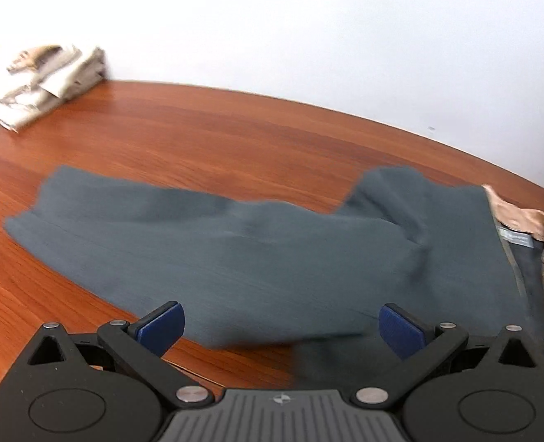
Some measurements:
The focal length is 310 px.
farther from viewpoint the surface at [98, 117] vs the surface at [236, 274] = surface at [98, 117]
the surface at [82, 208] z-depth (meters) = 0.30
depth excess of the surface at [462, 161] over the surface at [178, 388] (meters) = 0.38
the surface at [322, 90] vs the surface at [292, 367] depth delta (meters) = 0.29
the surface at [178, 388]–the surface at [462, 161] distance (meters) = 0.52
